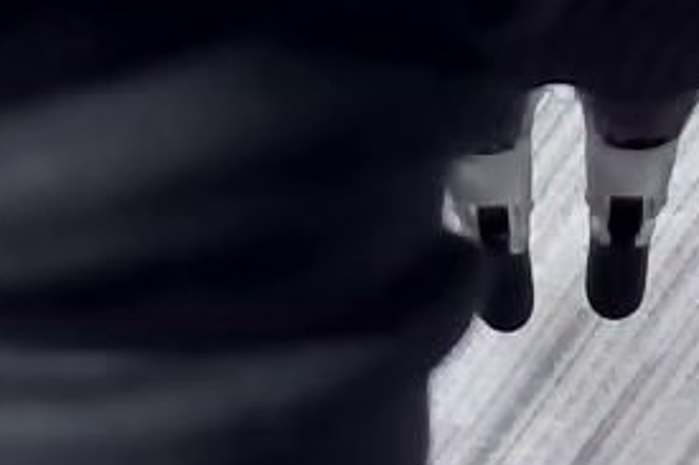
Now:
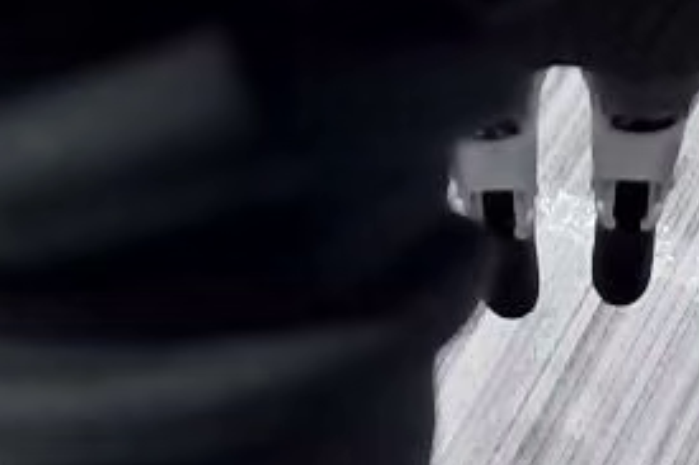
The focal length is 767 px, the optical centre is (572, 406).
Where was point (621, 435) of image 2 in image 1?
out of view
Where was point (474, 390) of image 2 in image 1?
hidden
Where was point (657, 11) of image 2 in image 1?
on the gripper
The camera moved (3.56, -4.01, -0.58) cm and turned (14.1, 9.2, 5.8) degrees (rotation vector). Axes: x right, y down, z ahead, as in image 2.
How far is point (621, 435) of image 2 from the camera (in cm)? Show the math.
In image 1: out of view, so can't triangulate
Depth by eye ≈ 62.0 cm
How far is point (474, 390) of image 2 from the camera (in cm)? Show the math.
In image 1: hidden, so can't triangulate
Depth by eye ≈ 64.4 cm
